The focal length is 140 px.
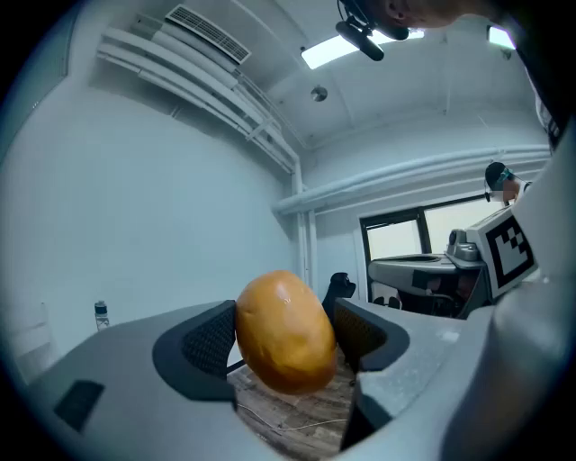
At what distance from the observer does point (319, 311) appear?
0.08m

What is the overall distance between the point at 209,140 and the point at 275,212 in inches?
54.17

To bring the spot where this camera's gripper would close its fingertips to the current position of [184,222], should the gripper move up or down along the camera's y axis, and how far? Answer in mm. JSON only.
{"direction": "up", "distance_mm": 123}

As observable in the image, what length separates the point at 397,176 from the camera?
1.22m

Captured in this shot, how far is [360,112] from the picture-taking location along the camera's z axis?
1.60 m

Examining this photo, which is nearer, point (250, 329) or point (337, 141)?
point (250, 329)

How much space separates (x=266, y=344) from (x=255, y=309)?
0.071 ft

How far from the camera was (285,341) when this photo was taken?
2.49 inches

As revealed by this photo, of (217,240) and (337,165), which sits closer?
(217,240)

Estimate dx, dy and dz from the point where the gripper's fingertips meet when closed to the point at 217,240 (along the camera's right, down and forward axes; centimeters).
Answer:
(-70.7, 4.7, 115.1)

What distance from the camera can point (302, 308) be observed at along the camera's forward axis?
7.2cm

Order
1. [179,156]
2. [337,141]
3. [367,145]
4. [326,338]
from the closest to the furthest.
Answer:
[326,338], [179,156], [367,145], [337,141]

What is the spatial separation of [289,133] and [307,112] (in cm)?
44.2

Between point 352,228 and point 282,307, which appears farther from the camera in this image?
point 352,228

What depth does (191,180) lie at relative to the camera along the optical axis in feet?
3.63

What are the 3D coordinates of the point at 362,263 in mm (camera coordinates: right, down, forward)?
(1027, 450, 1712)

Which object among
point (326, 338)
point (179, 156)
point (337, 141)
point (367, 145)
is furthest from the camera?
point (337, 141)

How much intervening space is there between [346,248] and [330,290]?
0.63 meters

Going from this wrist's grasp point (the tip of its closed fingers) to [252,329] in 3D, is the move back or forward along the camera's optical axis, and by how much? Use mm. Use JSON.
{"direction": "back", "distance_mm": 40}

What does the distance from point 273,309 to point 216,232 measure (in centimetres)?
138.7

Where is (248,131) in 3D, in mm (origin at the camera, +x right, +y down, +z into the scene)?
(-485, -1238, 1444)

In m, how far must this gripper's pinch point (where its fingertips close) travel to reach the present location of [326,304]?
1.82

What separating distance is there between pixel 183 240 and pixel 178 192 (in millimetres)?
438

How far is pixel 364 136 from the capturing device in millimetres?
1781

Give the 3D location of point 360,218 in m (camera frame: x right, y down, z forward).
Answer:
(1.088, -0.187, 1.889)

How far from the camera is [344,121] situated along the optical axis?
5.902ft

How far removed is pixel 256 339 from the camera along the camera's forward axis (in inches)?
2.63
